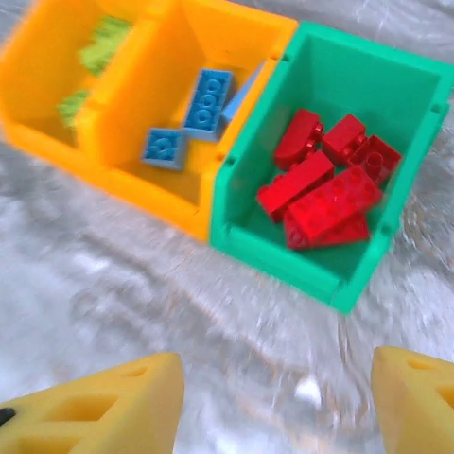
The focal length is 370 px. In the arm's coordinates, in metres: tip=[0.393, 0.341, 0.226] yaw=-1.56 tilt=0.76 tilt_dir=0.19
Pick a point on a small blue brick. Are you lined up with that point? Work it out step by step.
Small blue brick: pixel (205, 125)
Going straight down, the gripper lands at: (323, 350)
Gap right in the picture ≈ -0.090 m
Gap up in the picture ≈ 0.194 m
Picture right, in the arm's axes = (cos(yaw), sin(yaw)) = (cos(-1.56), sin(-1.56)) = (0.011, -1.000)
Picture up, in the arm's axes = (-sin(yaw), cos(yaw)) = (1.000, 0.011)
Move = gap right × picture right + gap up × picture up = -0.090 × (0.011, -1.000) + 0.194 × (1.000, 0.011) = (0.193, 0.092) m
Target = tip + move = (0.393, 0.341) + (0.193, 0.092) = (0.586, 0.433) m
Distance to move = √(0.193² + 0.092²) = 0.214 m
Lined up (within 0.02 m)? 0.214 ≥ 0.02, so no
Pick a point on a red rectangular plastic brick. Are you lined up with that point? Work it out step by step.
Red rectangular plastic brick: pixel (274, 198)
Going straight down, the gripper lands at: (323, 350)
Gap right in the picture ≈ -0.028 m
Gap up in the picture ≈ 0.115 m
Picture right, in the arm's axes = (cos(yaw), sin(yaw)) = (cos(-1.56), sin(-1.56)) = (0.011, -1.000)
Picture up, in the arm's axes = (-sin(yaw), cos(yaw)) = (1.000, 0.011)
Move = gap right × picture right + gap up × picture up = -0.028 × (0.011, -1.000) + 0.115 × (1.000, 0.011) = (0.115, 0.029) m
Target = tip + move = (0.393, 0.341) + (0.115, 0.029) = (0.508, 0.370) m
Distance to move = √(0.115² + 0.029²) = 0.119 m
Lined up (within 0.02 m)? 0.119 ≥ 0.02, so no
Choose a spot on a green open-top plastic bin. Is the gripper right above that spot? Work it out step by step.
Green open-top plastic bin: pixel (333, 73)
Going straight down, the gripper lands at: (323, 350)
Gap right in the picture ≈ 0.025 m
Gap up in the picture ≈ 0.211 m
Picture right, in the arm's axes = (cos(yaw), sin(yaw)) = (cos(-1.56), sin(-1.56)) = (0.011, -1.000)
Picture up, in the arm's axes = (-sin(yaw), cos(yaw)) = (1.000, 0.011)
Move = gap right × picture right + gap up × picture up = 0.025 × (0.011, -1.000) + 0.211 × (1.000, 0.011) = (0.211, -0.023) m
Target = tip + move = (0.393, 0.341) + (0.211, -0.023) = (0.604, 0.318) m
Distance to move = √(0.211² + (-0.023)²) = 0.212 m
Lined up (within 0.02 m)? 0.212 ≥ 0.02, so no
